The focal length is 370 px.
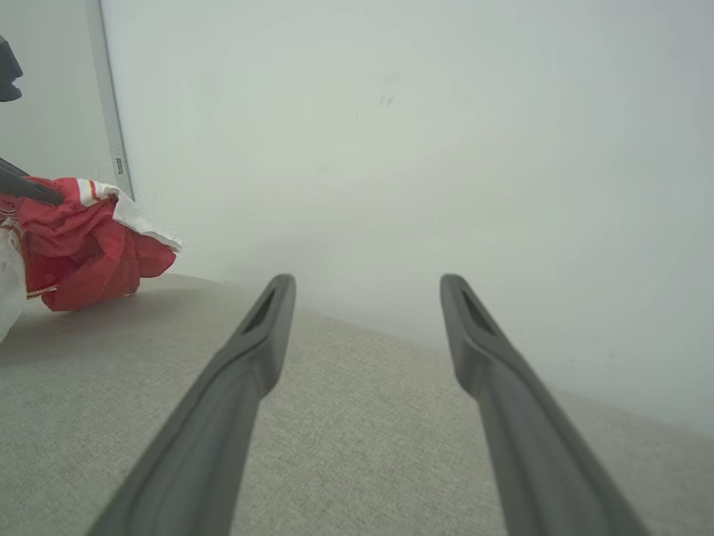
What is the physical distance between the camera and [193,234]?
2.679ft

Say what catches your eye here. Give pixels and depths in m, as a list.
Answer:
- garment (69, 252): 0.367 m
- pale wall (485, 149): 0.431 m

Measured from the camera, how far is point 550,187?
403 millimetres

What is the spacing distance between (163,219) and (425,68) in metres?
0.709

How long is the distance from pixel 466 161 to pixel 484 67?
10.6cm

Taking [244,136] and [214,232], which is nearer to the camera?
[244,136]

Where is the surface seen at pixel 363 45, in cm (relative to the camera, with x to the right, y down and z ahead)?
(0.8, -30.2, 48.3)

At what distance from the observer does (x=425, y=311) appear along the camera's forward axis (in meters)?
0.533

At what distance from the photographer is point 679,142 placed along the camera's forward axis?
0.330 m

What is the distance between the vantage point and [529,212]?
0.422m

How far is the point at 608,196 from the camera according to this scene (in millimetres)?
374

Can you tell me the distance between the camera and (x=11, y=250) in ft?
1.087

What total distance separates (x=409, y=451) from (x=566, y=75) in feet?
1.295

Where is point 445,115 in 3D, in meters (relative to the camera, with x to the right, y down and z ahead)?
(0.110, -0.191, 0.447)

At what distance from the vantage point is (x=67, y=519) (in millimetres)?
190

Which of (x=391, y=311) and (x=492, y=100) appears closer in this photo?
(x=492, y=100)

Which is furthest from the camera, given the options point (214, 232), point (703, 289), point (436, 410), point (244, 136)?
point (214, 232)

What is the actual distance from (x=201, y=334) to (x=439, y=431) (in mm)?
259
